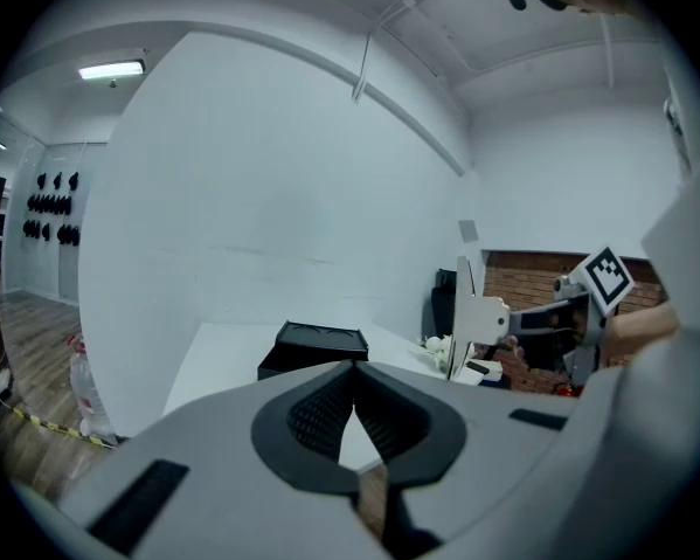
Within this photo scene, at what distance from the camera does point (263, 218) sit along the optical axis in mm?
624

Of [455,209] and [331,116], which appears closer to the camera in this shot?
[331,116]

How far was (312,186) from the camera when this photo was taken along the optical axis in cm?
70.9

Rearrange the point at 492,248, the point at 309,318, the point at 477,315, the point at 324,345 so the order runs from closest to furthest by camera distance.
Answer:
the point at 477,315 → the point at 324,345 → the point at 309,318 → the point at 492,248

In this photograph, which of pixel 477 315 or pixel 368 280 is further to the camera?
pixel 368 280

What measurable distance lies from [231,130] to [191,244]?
47.8 centimetres

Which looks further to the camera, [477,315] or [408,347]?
[408,347]

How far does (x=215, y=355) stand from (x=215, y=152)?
70.6cm

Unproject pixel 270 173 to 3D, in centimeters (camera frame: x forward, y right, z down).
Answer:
(60.9, -32.1, -42.5)

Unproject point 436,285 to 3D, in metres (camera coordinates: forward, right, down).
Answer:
(1.294, 0.674, 0.048)

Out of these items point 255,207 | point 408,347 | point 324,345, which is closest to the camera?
point 324,345

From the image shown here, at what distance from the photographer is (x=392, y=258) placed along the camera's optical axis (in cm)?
100.4

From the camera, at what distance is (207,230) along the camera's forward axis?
52.3 centimetres

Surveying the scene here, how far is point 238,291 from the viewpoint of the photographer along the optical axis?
0.61m

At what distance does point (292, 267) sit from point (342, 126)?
2.514 ft

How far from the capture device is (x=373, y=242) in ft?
3.01

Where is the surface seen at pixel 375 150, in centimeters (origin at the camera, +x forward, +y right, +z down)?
(85.9, 14.4, -73.8)

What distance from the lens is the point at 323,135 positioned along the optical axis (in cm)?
69.3

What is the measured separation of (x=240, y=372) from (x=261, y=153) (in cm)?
76.5

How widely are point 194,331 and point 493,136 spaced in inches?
111.01

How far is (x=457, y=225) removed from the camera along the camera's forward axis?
1.42m

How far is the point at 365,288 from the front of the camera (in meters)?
0.92

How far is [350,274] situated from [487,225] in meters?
1.46
